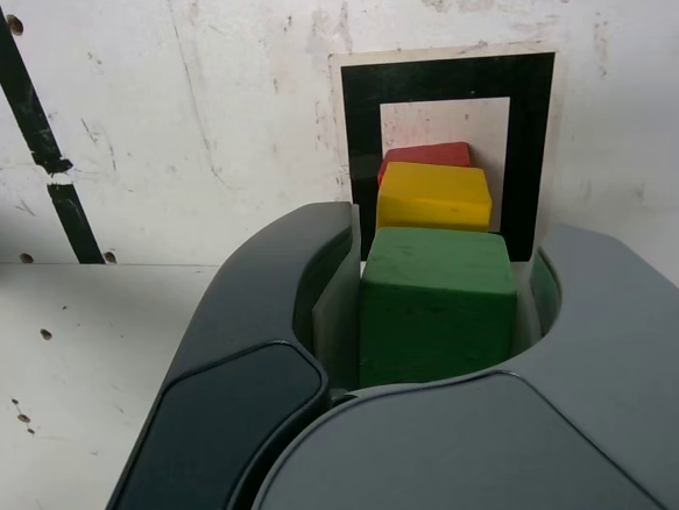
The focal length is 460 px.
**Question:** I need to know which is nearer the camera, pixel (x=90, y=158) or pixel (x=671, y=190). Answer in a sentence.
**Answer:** When pixel (x=90, y=158) and pixel (x=671, y=190) are compared by distance to the camera, the closer is pixel (x=671, y=190).

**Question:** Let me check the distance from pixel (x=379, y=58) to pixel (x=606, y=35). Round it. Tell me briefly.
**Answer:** The distance from pixel (x=379, y=58) to pixel (x=606, y=35) is 10cm.

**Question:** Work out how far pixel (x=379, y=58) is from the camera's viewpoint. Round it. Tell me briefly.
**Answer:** The range from the camera to pixel (x=379, y=58) is 21cm.

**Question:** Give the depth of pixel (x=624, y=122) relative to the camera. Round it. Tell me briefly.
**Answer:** The depth of pixel (x=624, y=122) is 21cm.

